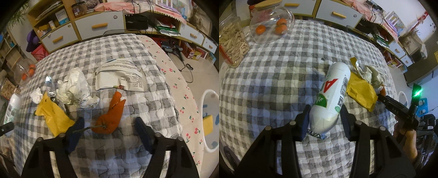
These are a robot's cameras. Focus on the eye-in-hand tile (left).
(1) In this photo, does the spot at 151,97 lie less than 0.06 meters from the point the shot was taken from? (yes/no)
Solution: No.
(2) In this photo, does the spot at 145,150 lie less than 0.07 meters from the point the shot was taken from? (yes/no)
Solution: No.
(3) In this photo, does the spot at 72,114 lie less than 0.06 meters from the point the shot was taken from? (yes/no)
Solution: No.
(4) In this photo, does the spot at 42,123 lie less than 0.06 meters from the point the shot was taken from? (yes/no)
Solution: No.
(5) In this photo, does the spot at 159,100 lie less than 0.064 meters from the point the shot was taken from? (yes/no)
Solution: No.
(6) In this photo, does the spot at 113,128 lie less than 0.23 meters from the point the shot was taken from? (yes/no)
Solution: Yes.
